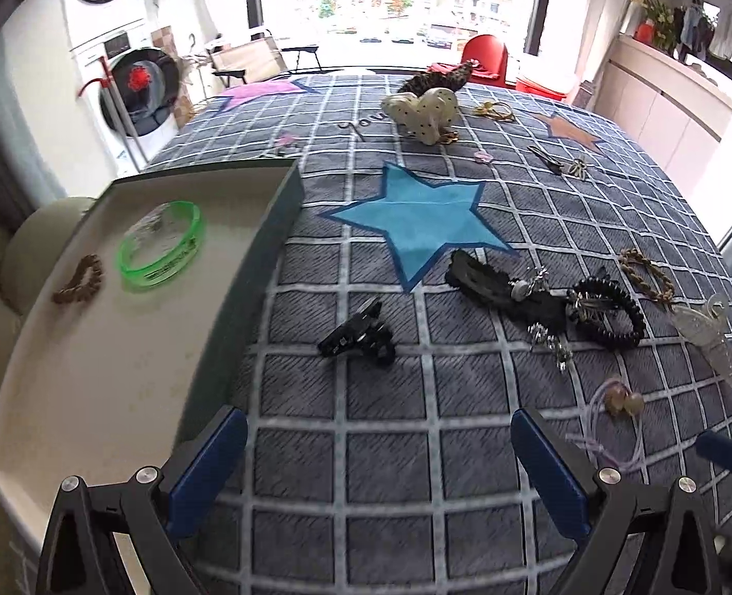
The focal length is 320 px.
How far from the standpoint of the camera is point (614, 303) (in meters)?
0.162

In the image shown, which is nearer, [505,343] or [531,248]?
[505,343]

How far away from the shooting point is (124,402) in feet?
0.456

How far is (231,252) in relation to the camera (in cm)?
19.9

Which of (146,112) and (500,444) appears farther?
(146,112)

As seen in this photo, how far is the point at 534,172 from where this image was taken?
26.5 cm

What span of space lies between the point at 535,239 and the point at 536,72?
1897 mm

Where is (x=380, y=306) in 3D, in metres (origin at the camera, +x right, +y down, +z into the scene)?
(0.008, 0.005, 0.169)

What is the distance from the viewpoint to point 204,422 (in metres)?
0.121

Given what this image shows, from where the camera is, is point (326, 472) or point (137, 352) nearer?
point (326, 472)

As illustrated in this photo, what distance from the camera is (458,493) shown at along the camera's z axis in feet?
0.386

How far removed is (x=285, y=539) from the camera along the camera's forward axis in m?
0.106

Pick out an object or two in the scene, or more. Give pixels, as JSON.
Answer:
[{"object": "tray", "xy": [91, 376]}, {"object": "green bangle", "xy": [161, 250]}]

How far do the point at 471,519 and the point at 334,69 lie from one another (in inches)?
85.61

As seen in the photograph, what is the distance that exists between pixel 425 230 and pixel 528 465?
163 mm

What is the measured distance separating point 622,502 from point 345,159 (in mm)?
290

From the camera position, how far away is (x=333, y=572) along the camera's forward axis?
0.320 feet

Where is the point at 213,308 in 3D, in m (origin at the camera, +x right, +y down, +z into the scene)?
(-0.091, 0.006, 0.174)
